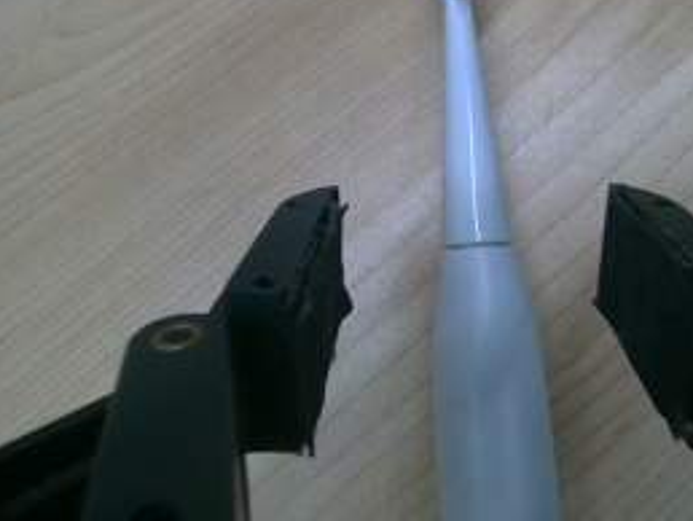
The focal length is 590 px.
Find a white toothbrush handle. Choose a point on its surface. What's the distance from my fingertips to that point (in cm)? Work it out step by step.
Where the fingertips would meet: at (463, 237), depth ≈ 11.4 cm
White toothbrush handle: at (474, 224), depth ≈ 12.5 cm
Forward = object depth - fingertip depth = 12.5 - 11.4 = 1.1 cm
Right of the fingertips ≈ 0.3 cm
Down from the fingertips ≈ -0.2 cm
Distance = √(forward² + right² + down²) = √(1.1² + 0.3² + (-0.2)²) = 1.2 cm
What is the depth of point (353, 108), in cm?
15.2
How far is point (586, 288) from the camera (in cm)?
13.7
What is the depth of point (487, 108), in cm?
13.2
